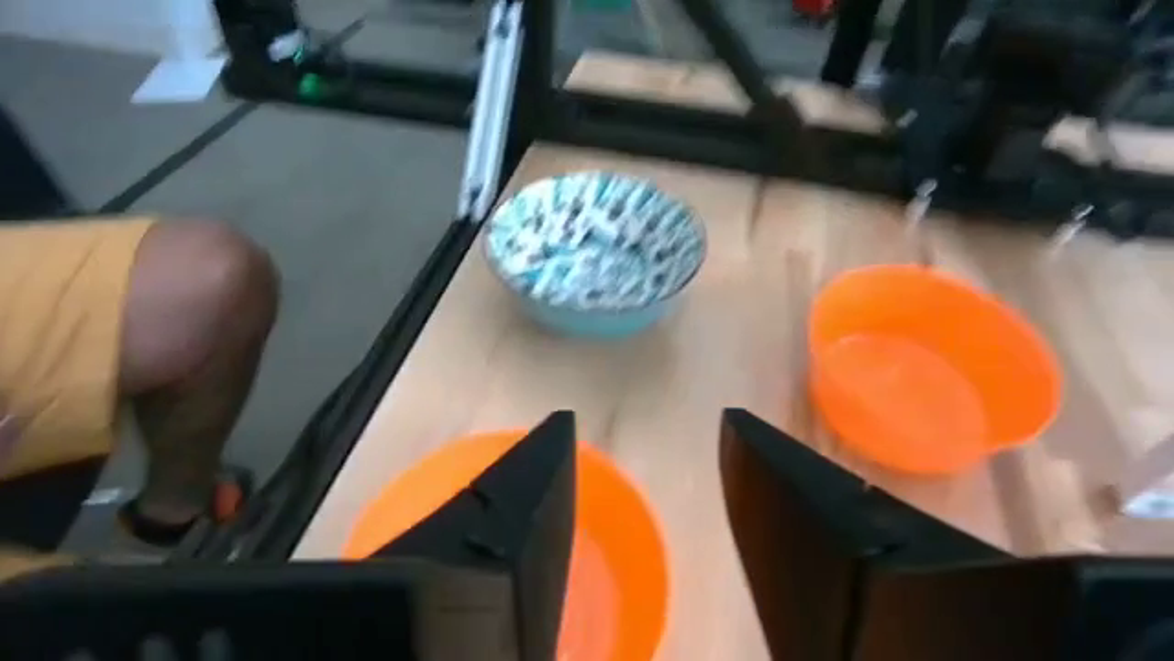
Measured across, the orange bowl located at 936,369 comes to 12.0 cm.
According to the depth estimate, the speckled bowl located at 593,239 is 38.2 cm from the camera.
